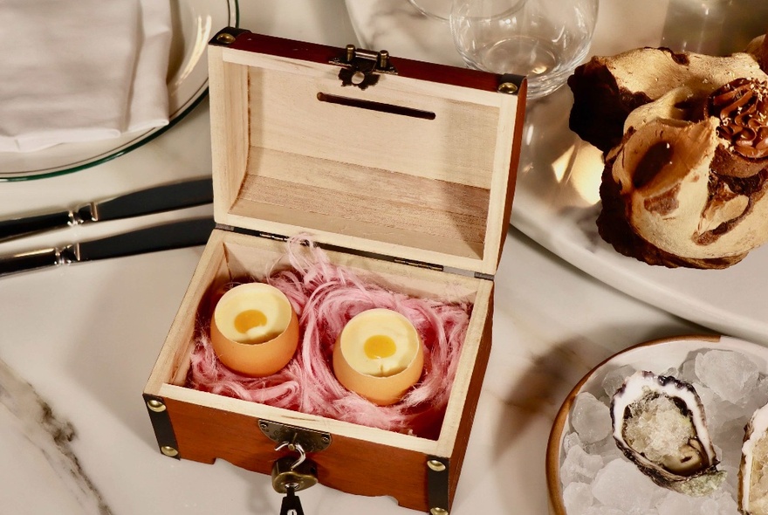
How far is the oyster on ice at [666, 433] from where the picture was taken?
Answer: About 62.1 centimeters.
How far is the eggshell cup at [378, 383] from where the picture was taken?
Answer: About 63.3 centimeters.
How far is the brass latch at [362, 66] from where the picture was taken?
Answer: About 61.1 centimeters.
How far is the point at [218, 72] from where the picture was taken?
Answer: About 63.7 centimeters.
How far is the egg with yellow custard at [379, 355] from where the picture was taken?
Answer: About 64.4 centimeters.
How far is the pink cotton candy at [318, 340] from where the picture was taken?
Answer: About 67.1 centimeters.
